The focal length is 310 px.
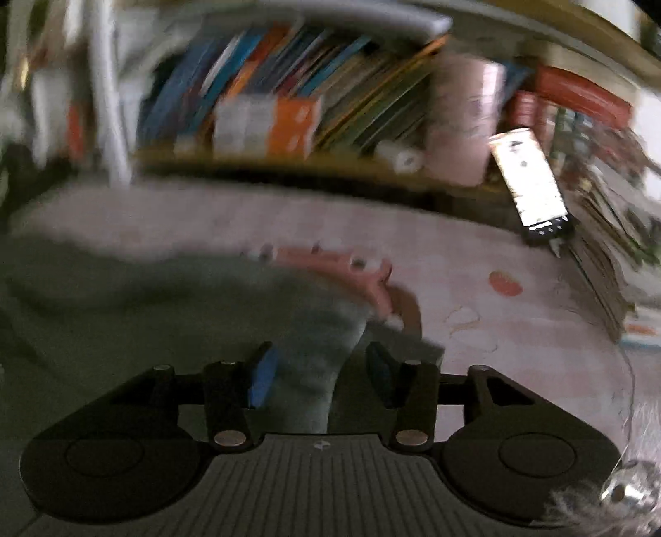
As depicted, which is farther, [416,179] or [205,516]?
[416,179]

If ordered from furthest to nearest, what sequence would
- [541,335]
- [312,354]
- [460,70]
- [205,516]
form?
[460,70] > [541,335] > [312,354] > [205,516]

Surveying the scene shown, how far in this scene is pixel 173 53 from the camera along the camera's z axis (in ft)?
1.182

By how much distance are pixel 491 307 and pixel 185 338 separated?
231 millimetres

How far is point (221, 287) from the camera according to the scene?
169 mm

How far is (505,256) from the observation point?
0.293 metres

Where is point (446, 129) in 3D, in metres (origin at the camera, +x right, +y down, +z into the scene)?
(0.146, -0.169, 0.309)

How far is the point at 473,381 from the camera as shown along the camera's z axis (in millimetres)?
78

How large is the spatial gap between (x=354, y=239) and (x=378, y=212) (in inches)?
2.75

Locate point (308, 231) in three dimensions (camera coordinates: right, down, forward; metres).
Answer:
(-0.013, -0.045, 0.315)

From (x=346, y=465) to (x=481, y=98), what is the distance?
0.371m

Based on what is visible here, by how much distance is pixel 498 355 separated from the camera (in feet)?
0.629

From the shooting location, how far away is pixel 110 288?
0.536ft

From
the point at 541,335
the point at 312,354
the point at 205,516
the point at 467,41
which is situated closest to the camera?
the point at 205,516

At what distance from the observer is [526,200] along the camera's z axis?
31.9 centimetres

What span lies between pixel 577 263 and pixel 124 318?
0.448 meters

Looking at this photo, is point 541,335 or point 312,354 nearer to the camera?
point 312,354

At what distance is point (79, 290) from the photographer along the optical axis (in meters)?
0.160

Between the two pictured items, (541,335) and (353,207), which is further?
(353,207)

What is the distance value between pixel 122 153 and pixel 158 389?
53.1 centimetres

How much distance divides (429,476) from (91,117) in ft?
3.059

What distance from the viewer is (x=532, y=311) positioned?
227 millimetres

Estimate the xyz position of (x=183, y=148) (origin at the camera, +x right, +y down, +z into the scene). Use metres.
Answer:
(-0.226, -0.209, 0.443)
